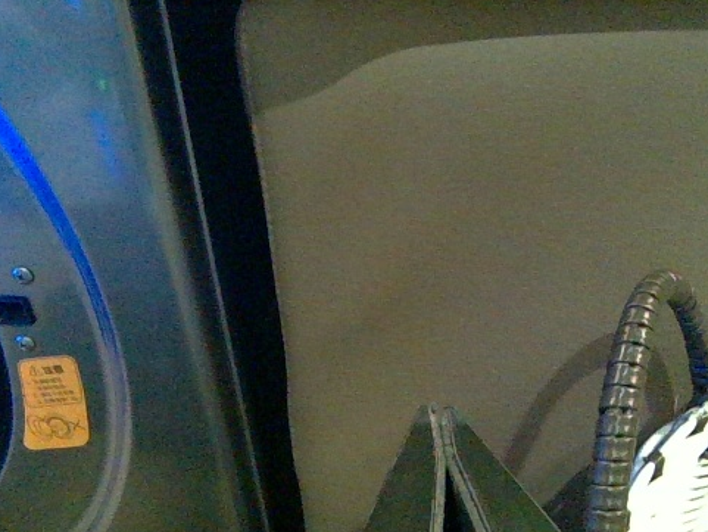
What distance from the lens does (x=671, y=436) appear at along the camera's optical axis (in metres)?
0.235

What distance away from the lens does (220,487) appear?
13.06 inches

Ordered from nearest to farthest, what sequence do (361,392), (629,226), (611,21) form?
1. (611,21)
2. (629,226)
3. (361,392)

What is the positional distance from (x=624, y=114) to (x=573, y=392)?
147 millimetres

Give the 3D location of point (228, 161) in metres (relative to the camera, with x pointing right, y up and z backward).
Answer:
(-0.057, 0.047, -0.271)

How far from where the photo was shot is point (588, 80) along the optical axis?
0.743ft

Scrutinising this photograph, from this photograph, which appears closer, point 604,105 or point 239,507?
point 604,105

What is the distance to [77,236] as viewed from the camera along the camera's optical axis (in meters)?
0.259

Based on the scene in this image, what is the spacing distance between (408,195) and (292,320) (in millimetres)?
91

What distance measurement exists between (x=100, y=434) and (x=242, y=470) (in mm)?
80

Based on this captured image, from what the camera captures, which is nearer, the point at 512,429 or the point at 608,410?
the point at 608,410

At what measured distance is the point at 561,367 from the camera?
29.6cm

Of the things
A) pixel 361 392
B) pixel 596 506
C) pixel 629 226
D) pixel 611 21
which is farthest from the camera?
pixel 361 392

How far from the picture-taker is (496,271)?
27.2cm

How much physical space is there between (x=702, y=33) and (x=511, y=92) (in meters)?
0.072

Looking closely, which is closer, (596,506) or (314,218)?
(596,506)

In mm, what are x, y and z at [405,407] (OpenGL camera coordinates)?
(28, -78, -318)

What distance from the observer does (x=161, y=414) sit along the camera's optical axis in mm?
307

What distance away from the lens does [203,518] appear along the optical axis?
34.4 cm

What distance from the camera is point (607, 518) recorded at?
0.526 feet

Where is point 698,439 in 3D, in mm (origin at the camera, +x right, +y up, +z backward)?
(150, -76, -246)

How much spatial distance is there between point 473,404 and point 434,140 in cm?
14.8

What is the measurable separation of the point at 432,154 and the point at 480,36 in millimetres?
49
